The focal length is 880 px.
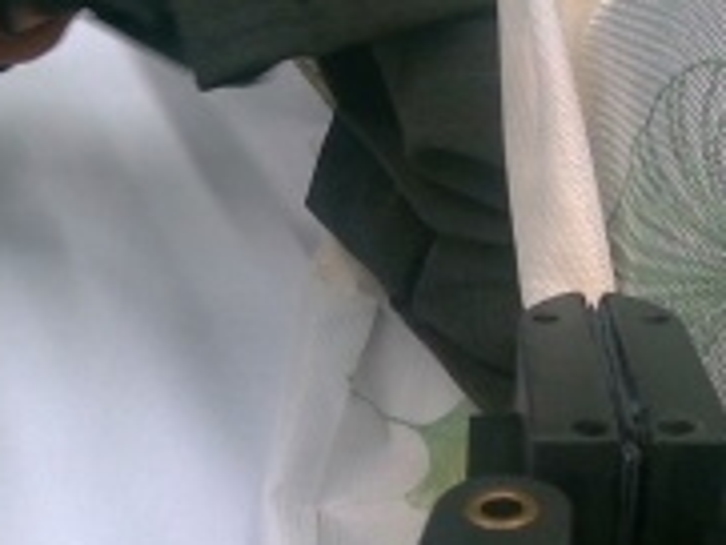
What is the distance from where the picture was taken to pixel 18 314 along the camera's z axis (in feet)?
0.972

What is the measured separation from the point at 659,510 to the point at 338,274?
20.1 centimetres

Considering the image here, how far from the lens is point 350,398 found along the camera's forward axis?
0.252 m

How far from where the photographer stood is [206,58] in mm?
210

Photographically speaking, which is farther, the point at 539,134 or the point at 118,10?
the point at 118,10

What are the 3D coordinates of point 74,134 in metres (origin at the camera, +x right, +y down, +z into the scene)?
(-0.108, -0.053, 0.362)

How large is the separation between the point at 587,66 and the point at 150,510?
0.520 ft

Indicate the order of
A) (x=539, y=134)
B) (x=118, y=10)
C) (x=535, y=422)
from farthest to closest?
(x=118, y=10) > (x=539, y=134) > (x=535, y=422)

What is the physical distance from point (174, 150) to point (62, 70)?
8.2cm

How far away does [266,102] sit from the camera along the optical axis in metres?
0.362

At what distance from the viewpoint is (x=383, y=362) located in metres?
0.259

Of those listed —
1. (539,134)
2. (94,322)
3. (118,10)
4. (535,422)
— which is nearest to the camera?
(535,422)

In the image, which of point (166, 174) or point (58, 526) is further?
point (166, 174)

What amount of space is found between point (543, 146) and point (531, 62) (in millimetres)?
16

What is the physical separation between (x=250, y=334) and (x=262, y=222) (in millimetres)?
51

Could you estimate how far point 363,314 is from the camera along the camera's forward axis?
0.882 feet

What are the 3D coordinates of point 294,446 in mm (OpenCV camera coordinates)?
(-18, 48, 244)

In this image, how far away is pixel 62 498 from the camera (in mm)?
244

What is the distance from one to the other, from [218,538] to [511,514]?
0.173 meters

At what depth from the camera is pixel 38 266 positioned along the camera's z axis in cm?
31.0

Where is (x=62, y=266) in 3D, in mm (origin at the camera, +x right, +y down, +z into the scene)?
(-97, -1, 309)

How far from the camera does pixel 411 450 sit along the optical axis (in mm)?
237
